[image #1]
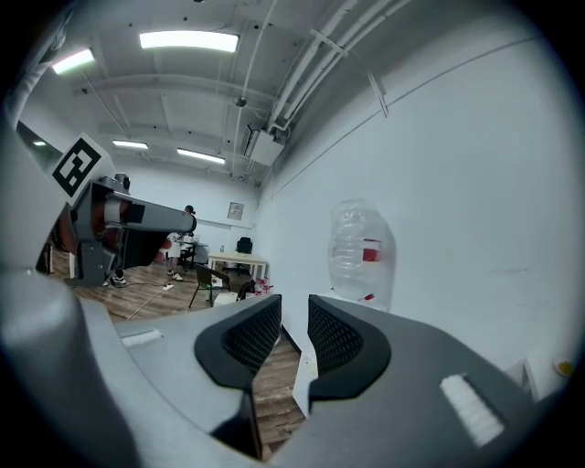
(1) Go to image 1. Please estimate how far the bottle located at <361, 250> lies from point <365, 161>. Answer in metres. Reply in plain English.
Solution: The segment joining the bottle located at <361, 250> and point <365, 161> has a length of 0.69 m.
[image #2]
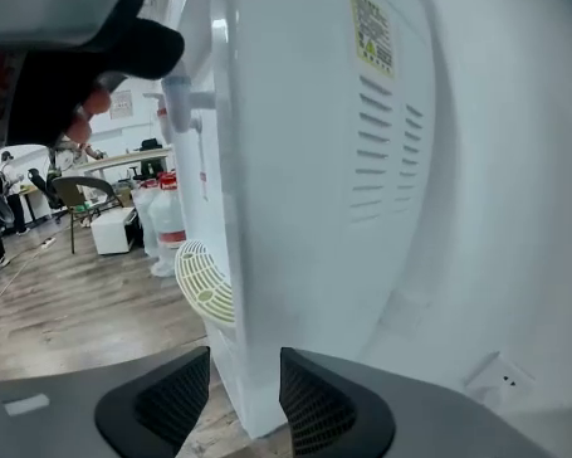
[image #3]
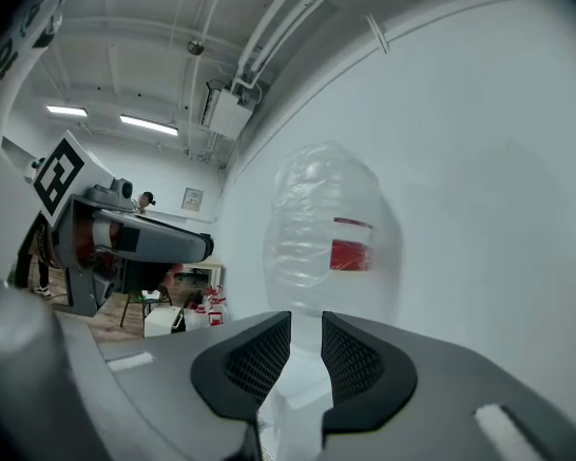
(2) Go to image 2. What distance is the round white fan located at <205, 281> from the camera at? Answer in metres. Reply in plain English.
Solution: Relative to the camera, the round white fan located at <205, 281> sits at a depth of 0.21 m.
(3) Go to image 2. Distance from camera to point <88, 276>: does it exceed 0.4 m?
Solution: Yes
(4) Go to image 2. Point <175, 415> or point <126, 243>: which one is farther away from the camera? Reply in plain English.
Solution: Of point <175, 415> and point <126, 243>, the camera is farther from point <126, 243>.
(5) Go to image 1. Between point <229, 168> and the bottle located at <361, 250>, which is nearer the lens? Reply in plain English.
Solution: When the bottle located at <361, 250> and point <229, 168> are compared by distance to the camera, the closer is the bottle located at <361, 250>.
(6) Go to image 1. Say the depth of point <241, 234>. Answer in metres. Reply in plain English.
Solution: The z-distance from the camera to point <241, 234> is 4.31 m.
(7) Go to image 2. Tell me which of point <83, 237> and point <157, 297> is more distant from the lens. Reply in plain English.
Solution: Between point <157, 297> and point <83, 237>, the one that lies farther from the camera is point <83, 237>.
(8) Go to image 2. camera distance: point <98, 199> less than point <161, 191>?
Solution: No
